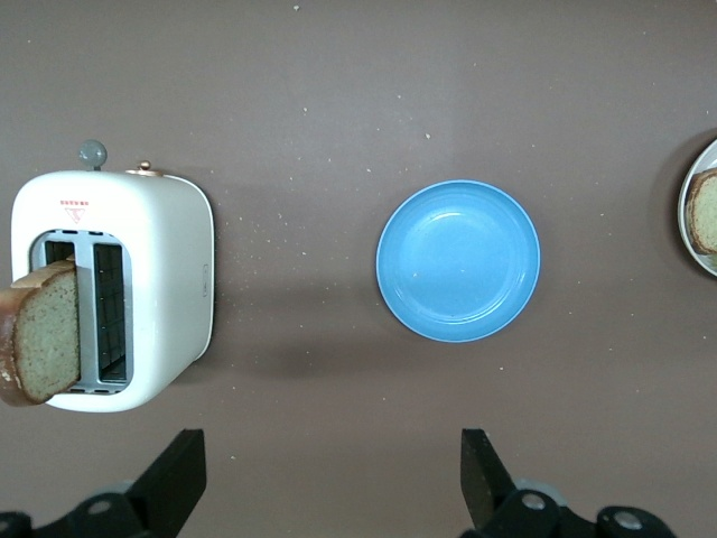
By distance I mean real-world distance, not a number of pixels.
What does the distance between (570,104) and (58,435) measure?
782 mm

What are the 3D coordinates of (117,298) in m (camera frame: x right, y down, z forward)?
(-0.235, 0.024, 0.414)

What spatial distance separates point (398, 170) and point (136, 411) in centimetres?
46.4

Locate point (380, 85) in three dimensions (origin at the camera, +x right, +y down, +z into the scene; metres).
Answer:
(0.021, -0.222, 0.510)

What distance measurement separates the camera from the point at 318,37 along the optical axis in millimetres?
499

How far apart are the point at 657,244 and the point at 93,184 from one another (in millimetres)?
634

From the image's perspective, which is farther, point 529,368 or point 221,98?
point 529,368

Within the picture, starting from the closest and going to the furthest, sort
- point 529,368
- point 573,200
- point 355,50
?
point 355,50 < point 573,200 < point 529,368

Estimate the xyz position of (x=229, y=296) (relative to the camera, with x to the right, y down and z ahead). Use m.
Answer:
(-0.168, 0.029, 0.548)

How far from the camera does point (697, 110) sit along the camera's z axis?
20.53 inches

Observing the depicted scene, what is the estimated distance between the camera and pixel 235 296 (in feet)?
1.800

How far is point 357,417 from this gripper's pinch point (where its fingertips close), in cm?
43.6

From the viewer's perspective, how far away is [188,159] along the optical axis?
20.41 inches

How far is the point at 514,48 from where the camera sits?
0.506 m

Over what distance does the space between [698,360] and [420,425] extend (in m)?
0.383

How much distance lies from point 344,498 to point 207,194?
44.6 cm

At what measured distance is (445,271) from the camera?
0.541 meters

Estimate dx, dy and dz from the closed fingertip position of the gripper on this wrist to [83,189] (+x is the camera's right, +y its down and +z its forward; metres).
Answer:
(-0.227, -0.134, 0.201)

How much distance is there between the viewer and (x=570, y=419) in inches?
23.15

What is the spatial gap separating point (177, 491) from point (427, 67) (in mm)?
505

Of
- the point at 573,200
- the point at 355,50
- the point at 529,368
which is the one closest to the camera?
the point at 355,50

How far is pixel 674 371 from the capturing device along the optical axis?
0.579 m

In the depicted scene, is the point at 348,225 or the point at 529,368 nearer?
the point at 348,225

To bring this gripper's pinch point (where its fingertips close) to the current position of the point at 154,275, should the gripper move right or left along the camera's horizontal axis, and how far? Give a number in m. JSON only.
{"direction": "left", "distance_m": 0.175}

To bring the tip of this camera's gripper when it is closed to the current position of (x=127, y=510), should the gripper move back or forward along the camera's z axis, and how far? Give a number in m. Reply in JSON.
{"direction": "back", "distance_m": 0.062}

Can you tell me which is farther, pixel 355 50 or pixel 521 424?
pixel 521 424

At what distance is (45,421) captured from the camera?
572 mm
